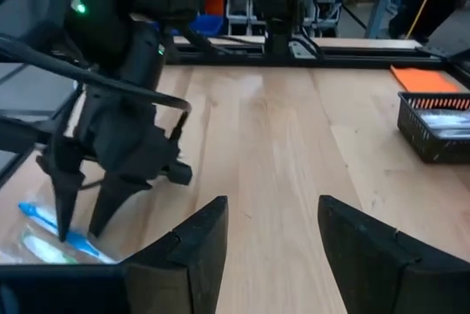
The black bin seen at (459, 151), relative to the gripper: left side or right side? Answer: Right
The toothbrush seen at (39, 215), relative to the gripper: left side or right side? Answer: Left
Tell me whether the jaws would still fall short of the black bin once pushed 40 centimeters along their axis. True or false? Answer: False
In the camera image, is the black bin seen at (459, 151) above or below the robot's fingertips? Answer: Above
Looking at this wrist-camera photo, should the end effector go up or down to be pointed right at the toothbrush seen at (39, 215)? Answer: Down
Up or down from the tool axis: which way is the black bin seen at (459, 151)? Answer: Down
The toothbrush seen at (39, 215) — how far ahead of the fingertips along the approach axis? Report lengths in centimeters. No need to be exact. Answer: Around 16 centimeters
